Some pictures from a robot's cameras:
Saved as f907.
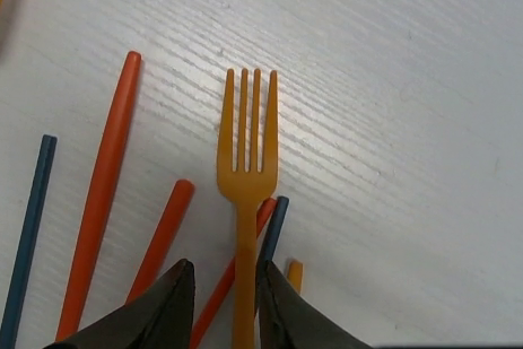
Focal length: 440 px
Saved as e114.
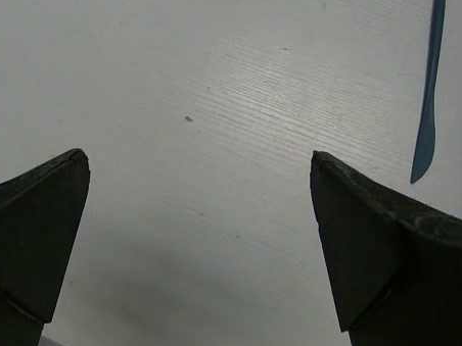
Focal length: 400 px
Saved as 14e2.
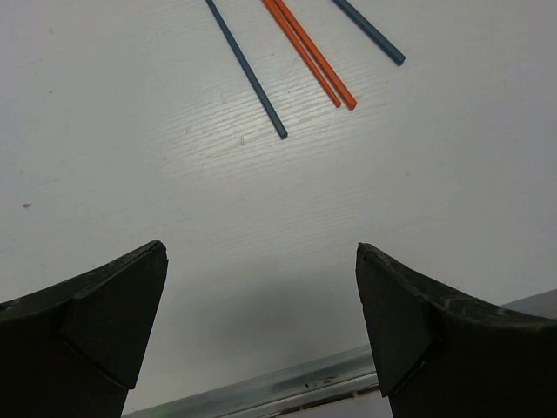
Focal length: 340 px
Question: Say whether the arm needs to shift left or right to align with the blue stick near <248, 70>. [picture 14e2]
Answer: left

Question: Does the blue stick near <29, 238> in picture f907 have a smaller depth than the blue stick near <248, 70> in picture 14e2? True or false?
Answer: true

